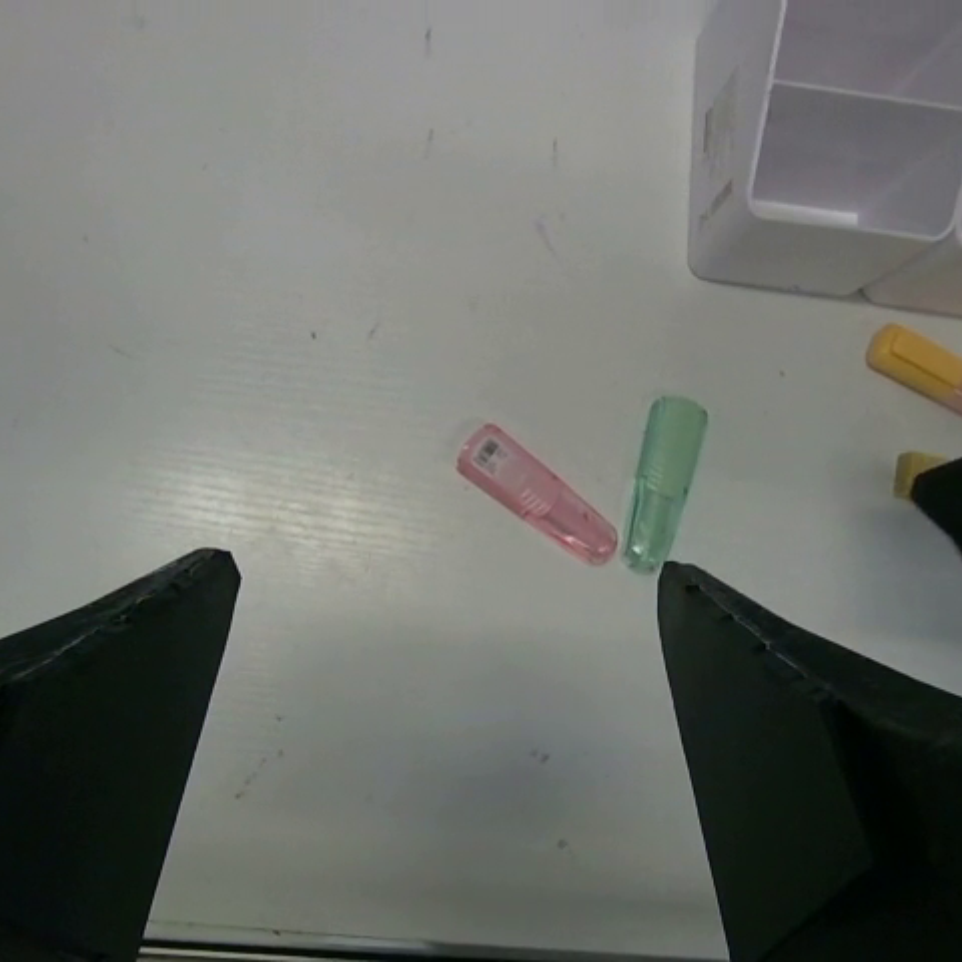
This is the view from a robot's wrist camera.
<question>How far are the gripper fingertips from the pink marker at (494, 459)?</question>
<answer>21.3 cm</answer>
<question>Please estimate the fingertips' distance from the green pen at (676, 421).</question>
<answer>25.1 cm</answer>
